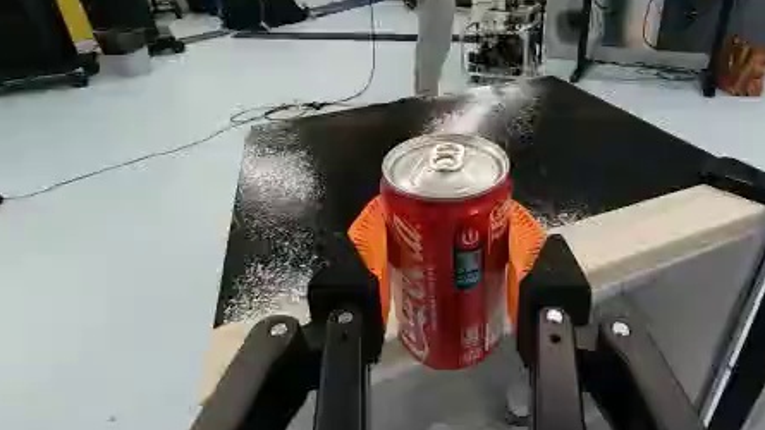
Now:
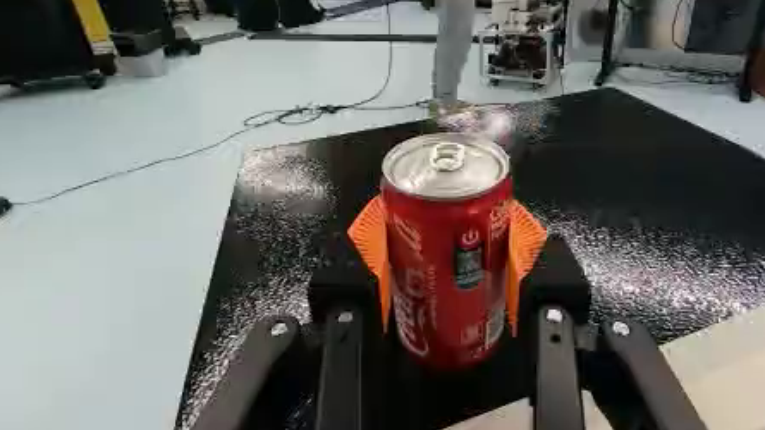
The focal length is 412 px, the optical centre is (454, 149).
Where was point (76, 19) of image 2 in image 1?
[59, 18]
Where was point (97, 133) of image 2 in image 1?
[84, 130]
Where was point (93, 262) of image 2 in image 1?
[89, 250]
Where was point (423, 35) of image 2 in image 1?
[405, 34]
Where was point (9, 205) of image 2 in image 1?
[1, 199]
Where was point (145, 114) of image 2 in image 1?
[131, 111]
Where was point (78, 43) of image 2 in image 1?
[61, 42]
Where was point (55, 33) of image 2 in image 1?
[39, 32]
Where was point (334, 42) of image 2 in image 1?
[318, 40]
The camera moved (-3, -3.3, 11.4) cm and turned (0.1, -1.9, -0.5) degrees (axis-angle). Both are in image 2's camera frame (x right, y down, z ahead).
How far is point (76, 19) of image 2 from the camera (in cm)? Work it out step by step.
Same point in image 1: (59, 18)
Lens distortion: too large to triangulate
Depth ≈ 313.7 cm
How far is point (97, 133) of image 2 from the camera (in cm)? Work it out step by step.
Same point in image 1: (84, 130)
Lens distortion: small
Corrected for the turn = (84, 130) rotated by (-0.1, 1.9, 0.5) degrees = (108, 128)
Parallax in x = 108 − 97 = 11 px
Pixels from centre = 108 − 454 = -346 px
Depth = (focal length × move right − pixels from centre × move ahead) ÷ parallax = (412 × (-3) − (-346) × 11.4) ÷ 11 = (-1236 − (-3944.4)) ÷ 11 = 2708.4 ÷ 11 = 246.2 cm
